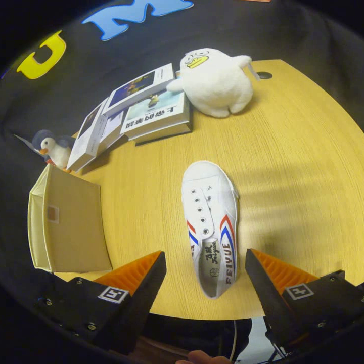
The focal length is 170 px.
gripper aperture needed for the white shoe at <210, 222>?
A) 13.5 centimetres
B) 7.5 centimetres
B
